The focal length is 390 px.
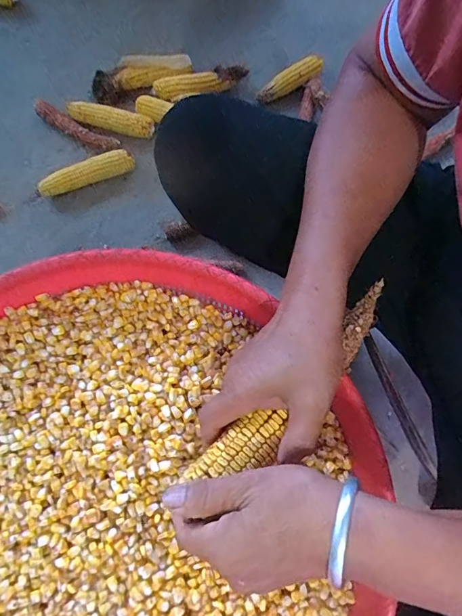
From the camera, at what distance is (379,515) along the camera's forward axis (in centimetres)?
22.3

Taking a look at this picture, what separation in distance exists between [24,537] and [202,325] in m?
0.243

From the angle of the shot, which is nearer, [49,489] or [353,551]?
[353,551]

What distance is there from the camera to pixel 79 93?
1.172 m

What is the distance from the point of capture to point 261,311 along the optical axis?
14.75 inches

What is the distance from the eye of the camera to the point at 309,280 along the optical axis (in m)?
0.294

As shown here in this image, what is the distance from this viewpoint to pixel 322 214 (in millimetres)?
310

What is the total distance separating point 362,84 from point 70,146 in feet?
2.407

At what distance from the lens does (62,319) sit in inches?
15.44

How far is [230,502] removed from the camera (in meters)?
0.252

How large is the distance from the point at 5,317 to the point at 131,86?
2.453 feet

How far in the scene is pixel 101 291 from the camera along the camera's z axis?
0.395m

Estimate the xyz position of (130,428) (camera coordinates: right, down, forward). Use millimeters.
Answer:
(-90, 108, 354)

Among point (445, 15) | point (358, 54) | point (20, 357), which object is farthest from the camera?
point (20, 357)

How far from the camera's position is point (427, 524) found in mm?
216

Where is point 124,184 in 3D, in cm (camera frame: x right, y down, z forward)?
(-22.8, -26.6, 85.0)

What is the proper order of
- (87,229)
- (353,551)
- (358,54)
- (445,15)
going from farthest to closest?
1. (87,229)
2. (358,54)
3. (445,15)
4. (353,551)

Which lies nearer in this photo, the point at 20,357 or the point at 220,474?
the point at 220,474

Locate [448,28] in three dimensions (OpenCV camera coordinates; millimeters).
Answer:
(139, -179, 252)

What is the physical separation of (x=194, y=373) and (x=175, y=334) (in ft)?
0.143

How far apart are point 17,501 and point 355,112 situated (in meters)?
0.443

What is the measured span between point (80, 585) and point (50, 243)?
0.690 m
